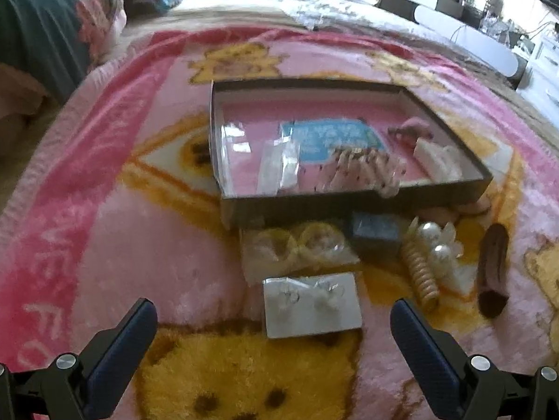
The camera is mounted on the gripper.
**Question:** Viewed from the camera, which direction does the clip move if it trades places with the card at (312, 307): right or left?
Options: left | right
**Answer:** left

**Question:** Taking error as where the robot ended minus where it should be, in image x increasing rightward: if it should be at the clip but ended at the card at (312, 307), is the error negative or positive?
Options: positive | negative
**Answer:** negative

